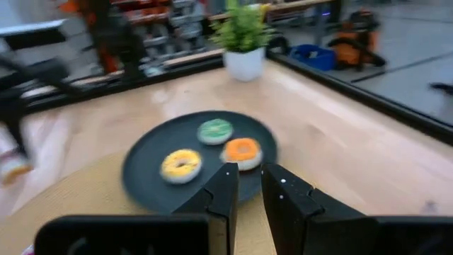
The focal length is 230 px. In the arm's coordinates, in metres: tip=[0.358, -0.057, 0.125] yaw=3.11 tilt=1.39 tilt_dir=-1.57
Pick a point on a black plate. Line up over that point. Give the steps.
Black plate: at (161, 195)
Where the gripper would land: below the image
Offset right in the image ≈ -0.102 m
Offset up in the image ≈ 0.097 m
Image right, in the arm's axes = (cos(yaw), sin(yaw)) = (cos(3.11), sin(3.11)) = (-1.000, 0.032)
Image up, in the arm's axes = (-sin(yaw), cos(yaw)) = (-0.032, -1.000)
Move = offset right × image right + offset up × image up = -0.102 × (-1.000, 0.032) + 0.097 × (-0.032, -1.000) = (0.099, -0.100) m
Goal = tip + move = (0.358, -0.057) + (0.099, -0.100) = (0.457, -0.157) m
Distance to move = √(0.099² + (-0.100)²) = 0.141 m
Already lined up (within 0.02 m)? 0.141 ≥ 0.02, so no
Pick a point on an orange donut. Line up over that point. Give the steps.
Orange donut: at (243, 149)
Where the gripper would land: below the image
Offset right in the image ≈ -0.005 m
Offset up in the image ≈ 0.146 m
Image right, in the arm's axes = (cos(yaw), sin(yaw)) = (cos(3.11), sin(3.11)) = (-1.000, 0.032)
Image up, in the arm's axes = (-sin(yaw), cos(yaw)) = (-0.032, -1.000)
Move = offset right × image right + offset up × image up = -0.005 × (-1.000, 0.032) + 0.146 × (-0.032, -1.000) = (0.000, -0.146) m
Goal = tip + move = (0.358, -0.057) + (0.000, -0.146) = (0.358, -0.203) m
Distance to move = √(0.000² + (-0.146)²) = 0.146 m
Already lined up (within 0.02 m)? 0.146 ≥ 0.02, so no
